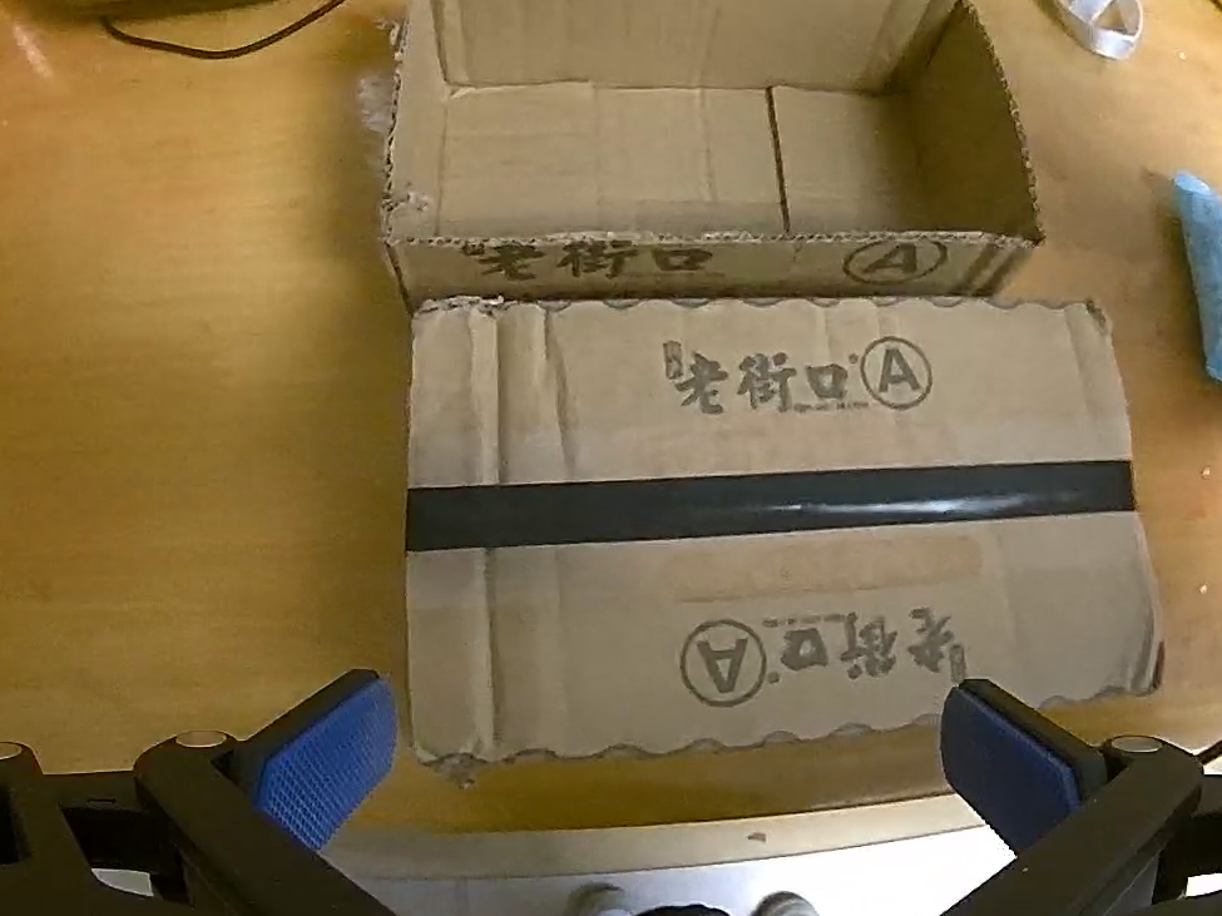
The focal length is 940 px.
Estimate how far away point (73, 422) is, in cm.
32.7
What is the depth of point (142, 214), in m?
0.36
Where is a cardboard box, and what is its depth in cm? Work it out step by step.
Location: (599, 455)
Opposite edges: (763, 302), (789, 736)
Size in pixels = sqrt((789 - 763)**2 + (736 - 302)**2) = 435 px
Physical size ~ 12.4 cm
Depth = focal length * physical size / size in pixels = 940 * 12.4 / 435 = 26.8 cm
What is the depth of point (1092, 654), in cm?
25.4
